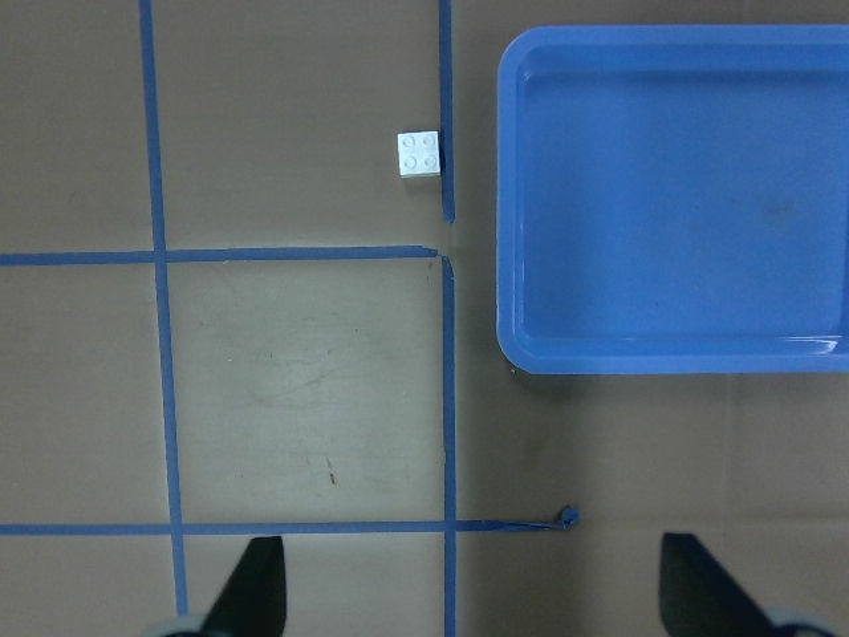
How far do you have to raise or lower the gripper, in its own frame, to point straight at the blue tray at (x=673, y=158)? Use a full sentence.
The TCP, moving up or down in the gripper's frame to center on the blue tray at (x=673, y=158), needs to go 0.149 m up.

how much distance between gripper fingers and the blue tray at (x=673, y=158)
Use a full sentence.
The separation between the fingertips and the blue tray at (x=673, y=158) measures 0.402 m.

